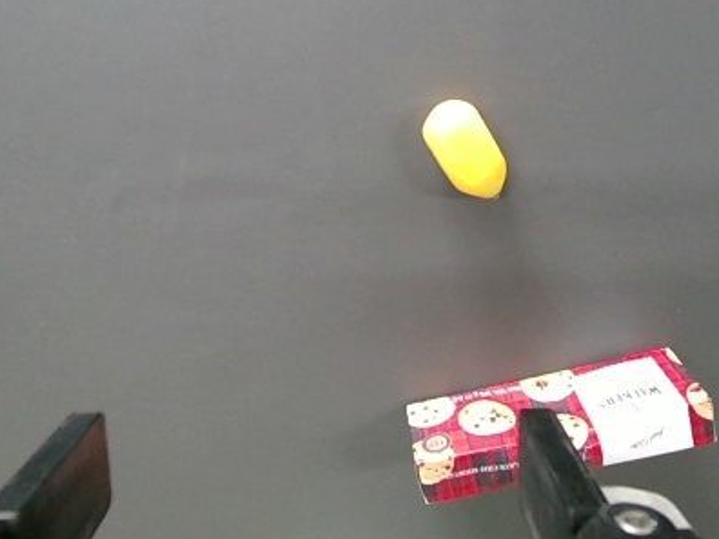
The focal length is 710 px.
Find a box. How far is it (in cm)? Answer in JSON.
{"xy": [627, 409], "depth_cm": 55.8}
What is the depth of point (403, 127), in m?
0.579
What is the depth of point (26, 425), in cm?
64.1
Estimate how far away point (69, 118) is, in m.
0.576
